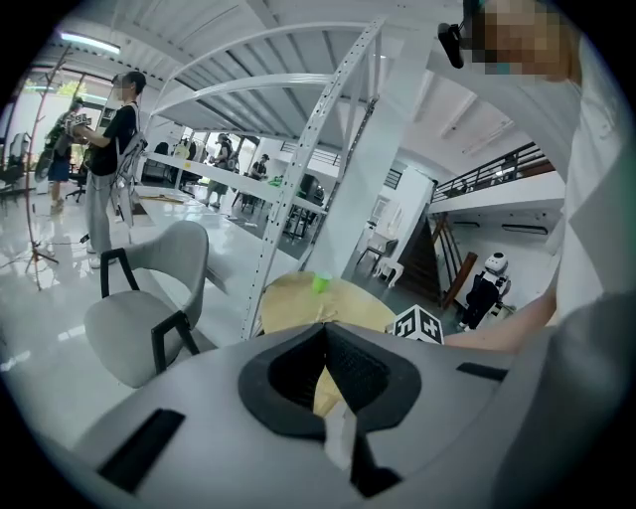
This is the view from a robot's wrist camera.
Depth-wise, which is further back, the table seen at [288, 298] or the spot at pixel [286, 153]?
the spot at pixel [286, 153]
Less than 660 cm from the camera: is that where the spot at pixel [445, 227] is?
yes
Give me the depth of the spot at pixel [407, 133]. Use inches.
around 173 in
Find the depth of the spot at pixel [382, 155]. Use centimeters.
around 72 cm
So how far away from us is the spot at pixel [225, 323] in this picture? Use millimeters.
around 779 mm
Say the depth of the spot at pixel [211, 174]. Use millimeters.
around 465 mm
